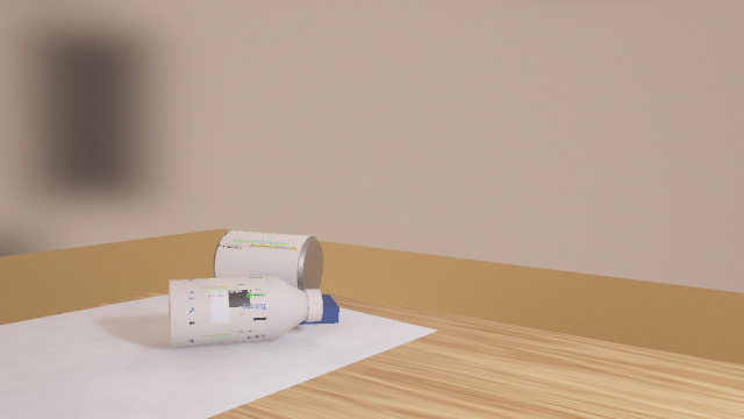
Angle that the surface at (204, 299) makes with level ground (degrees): 55°
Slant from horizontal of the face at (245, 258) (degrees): 71°
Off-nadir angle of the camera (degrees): 84°
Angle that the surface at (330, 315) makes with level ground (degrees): 90°
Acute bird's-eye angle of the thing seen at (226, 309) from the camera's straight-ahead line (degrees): 71°
